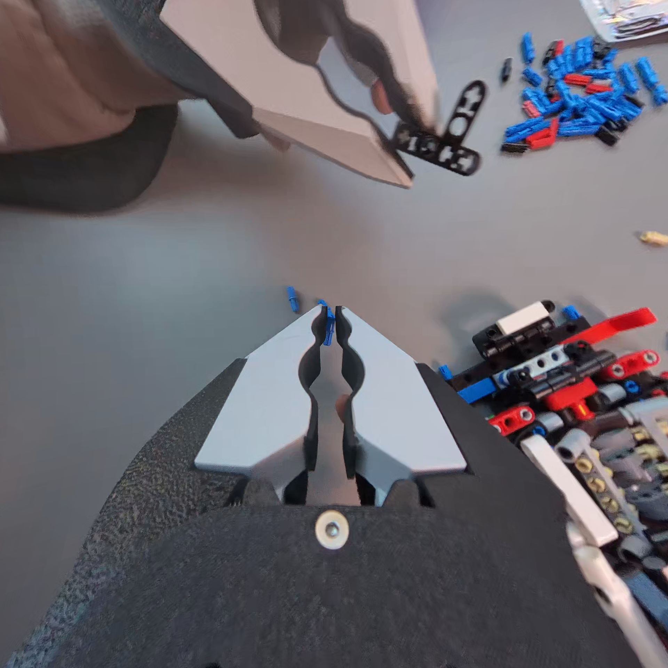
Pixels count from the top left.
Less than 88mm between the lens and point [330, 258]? No.
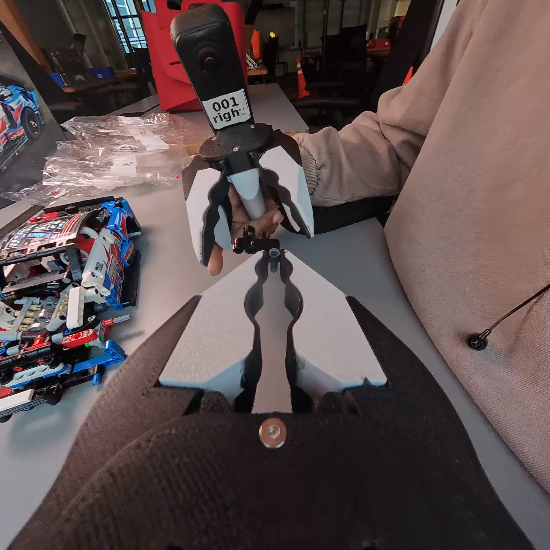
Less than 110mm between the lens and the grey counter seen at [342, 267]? No.
